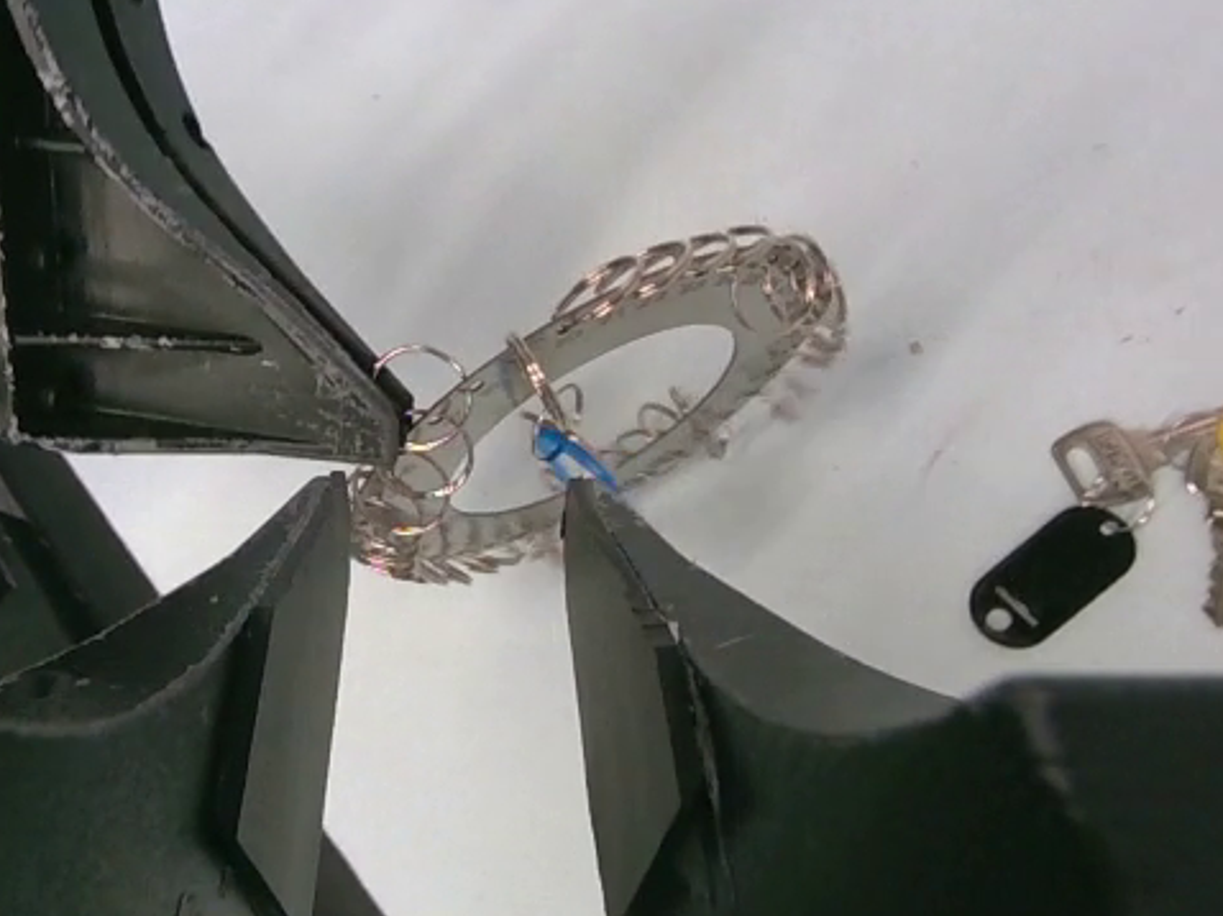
What's the distance to the black oval-tagged key from the camera position? Round it. Reply in plain English.
=> The distance between the camera and the black oval-tagged key comes out to 27 centimetres.
What's the end-to-end length of the black oval-tagged key? Round it. Reply in plain English.
=> The length of the black oval-tagged key is about 5 centimetres.
